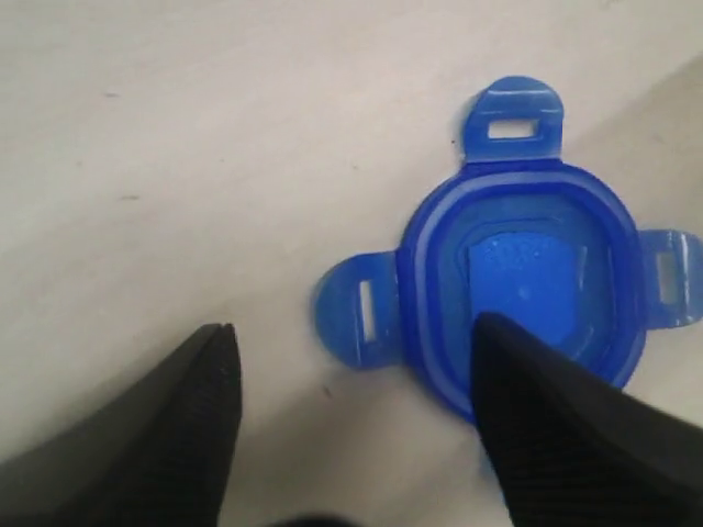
Query: Which of the two, the spot at (x=242, y=343) or the spot at (x=214, y=475), is further from the camera?
Result: spot at (x=242, y=343)
Query: In three-dimensional space, how far apart are the spot at (x=535, y=482) and the spot at (x=242, y=343)? (in cm) Just the number.
Result: 8.9
Query: From this vantage point, how far off is the spot at (x=694, y=334)? (in cm) Just the number.
Result: 19.0
